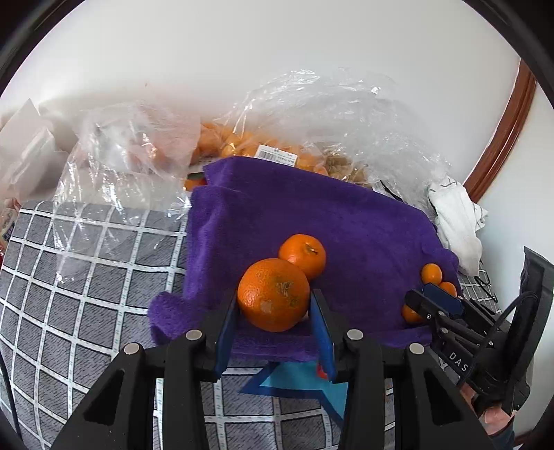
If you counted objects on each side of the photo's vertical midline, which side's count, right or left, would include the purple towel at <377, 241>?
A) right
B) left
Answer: A)
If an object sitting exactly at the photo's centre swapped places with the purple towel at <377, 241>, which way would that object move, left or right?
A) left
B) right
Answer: B)
